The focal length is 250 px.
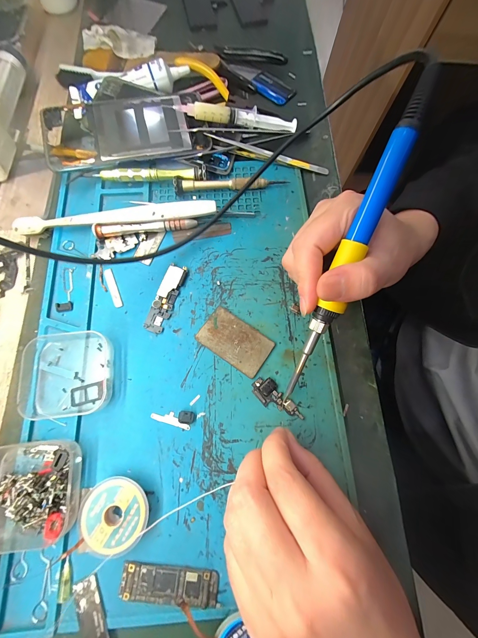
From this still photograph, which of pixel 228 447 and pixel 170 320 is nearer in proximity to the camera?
pixel 228 447

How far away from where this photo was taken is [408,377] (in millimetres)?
356

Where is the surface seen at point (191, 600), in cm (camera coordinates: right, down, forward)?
(-3.1, 18.4, 16.2)

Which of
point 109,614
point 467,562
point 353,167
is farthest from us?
point 353,167

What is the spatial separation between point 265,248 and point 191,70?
238 mm

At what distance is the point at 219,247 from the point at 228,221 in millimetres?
30

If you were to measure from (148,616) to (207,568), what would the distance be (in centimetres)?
4.6

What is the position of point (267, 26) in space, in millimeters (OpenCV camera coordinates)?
(38, -398, 339)

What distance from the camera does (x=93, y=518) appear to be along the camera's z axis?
0.549 ft

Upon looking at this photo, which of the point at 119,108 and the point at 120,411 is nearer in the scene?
the point at 120,411

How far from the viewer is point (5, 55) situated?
0.254m

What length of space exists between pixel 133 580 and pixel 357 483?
0.169 m

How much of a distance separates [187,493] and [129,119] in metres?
0.348

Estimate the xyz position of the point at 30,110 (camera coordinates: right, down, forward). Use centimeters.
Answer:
(-24.3, -24.4, 29.1)

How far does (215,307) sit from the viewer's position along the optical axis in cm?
22.5

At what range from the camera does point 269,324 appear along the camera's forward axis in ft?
0.726

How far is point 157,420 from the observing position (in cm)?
19.6

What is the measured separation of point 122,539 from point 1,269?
0.817 feet

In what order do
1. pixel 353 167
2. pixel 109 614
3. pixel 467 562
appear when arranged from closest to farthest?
pixel 109 614, pixel 467 562, pixel 353 167

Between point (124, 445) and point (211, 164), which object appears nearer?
point (124, 445)

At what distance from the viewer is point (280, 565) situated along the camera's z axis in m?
0.116

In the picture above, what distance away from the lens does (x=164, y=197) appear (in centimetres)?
25.6

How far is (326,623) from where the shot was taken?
0.357 feet
